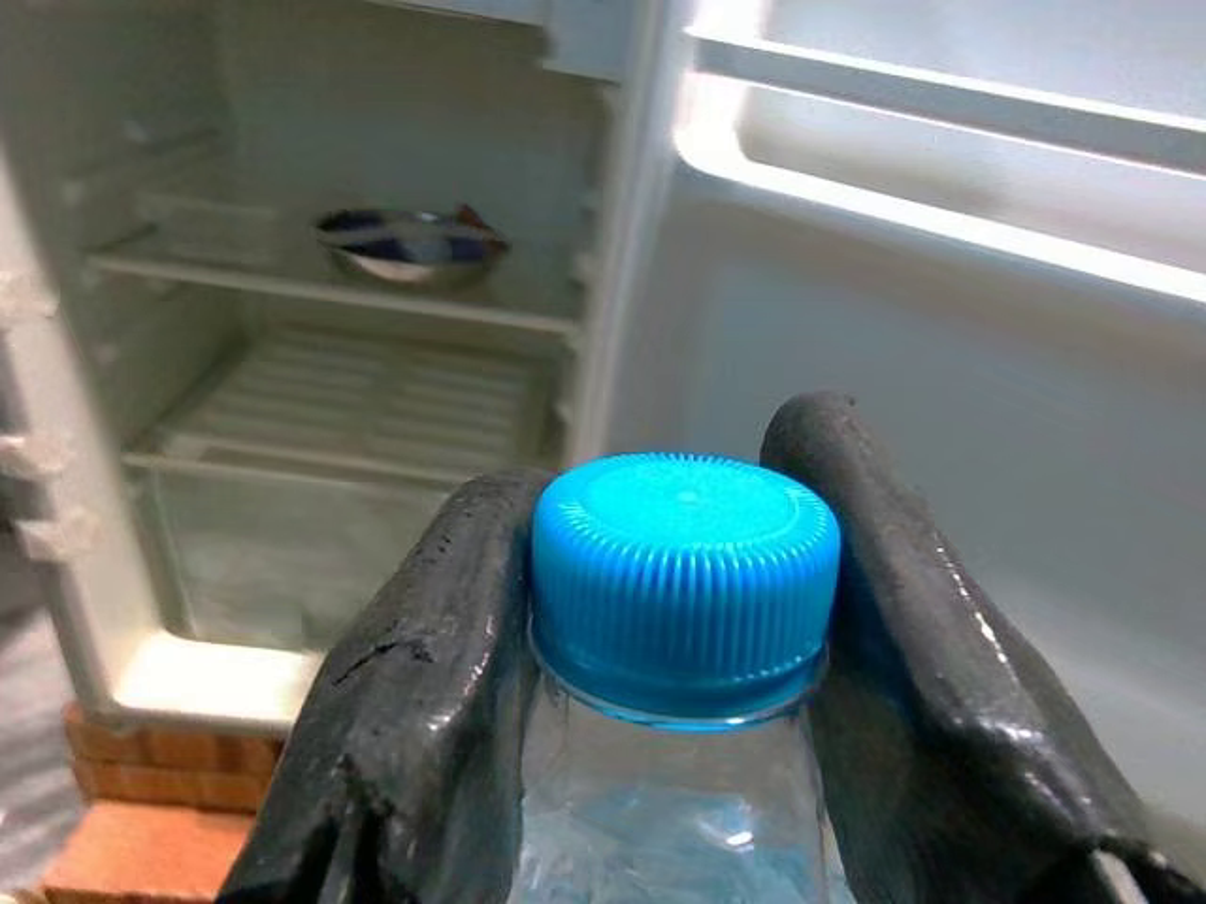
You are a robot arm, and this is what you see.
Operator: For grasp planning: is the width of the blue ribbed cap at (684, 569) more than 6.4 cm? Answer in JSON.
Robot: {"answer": false}
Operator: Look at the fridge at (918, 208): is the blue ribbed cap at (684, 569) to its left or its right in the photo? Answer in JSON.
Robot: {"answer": "left"}
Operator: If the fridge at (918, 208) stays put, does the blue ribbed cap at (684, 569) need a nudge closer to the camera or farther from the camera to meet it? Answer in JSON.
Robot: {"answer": "farther"}
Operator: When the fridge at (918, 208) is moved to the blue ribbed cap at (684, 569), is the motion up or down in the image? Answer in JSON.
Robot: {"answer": "down"}
